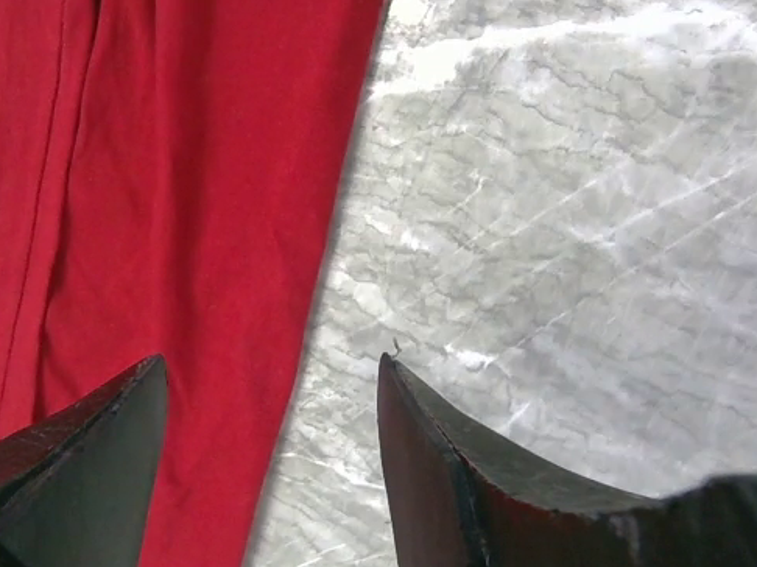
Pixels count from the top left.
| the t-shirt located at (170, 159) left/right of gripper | left |
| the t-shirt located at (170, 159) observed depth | 22.9 centimeters |
